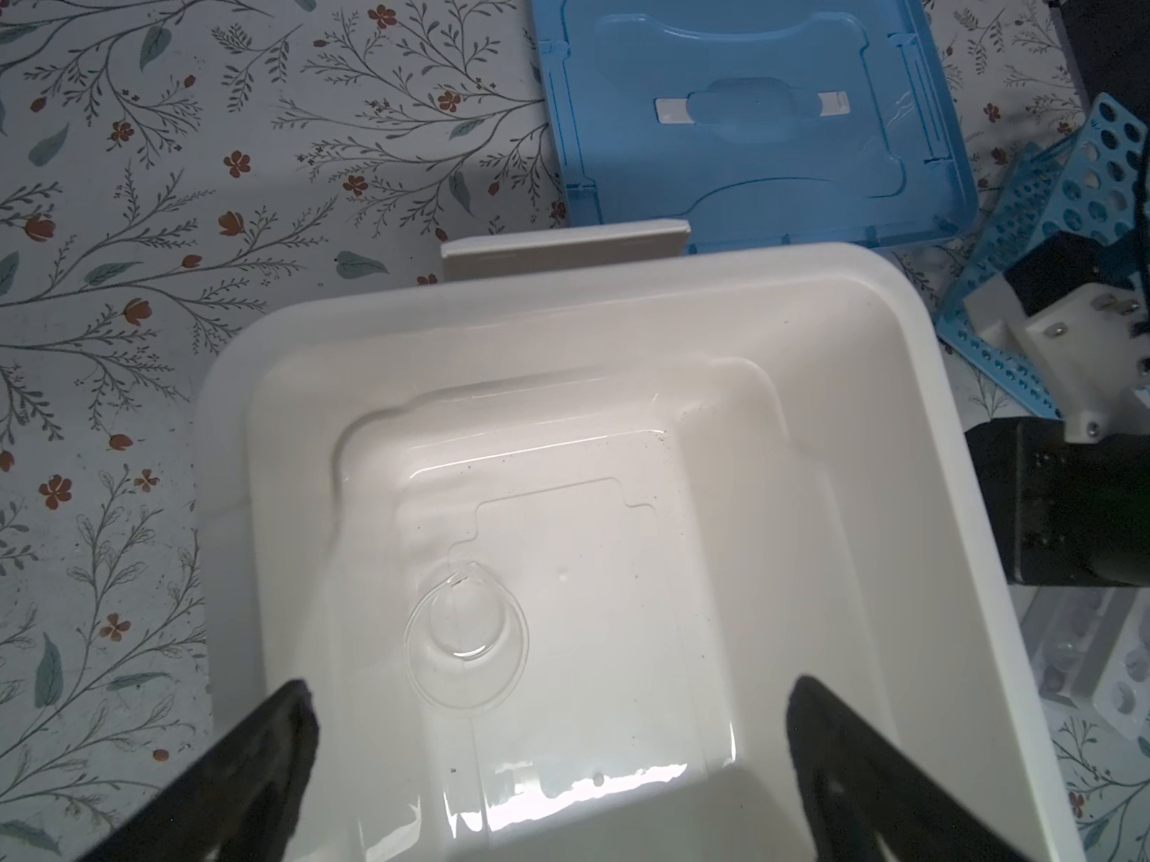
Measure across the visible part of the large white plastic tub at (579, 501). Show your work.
True span ≈ 23.8 cm
Opposite edges: (208, 609), (993, 548)
Span in the image = √((993 - 208)² + (609 - 548)²) = 787 px
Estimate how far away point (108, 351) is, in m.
0.288
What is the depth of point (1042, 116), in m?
0.430
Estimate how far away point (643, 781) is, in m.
0.294
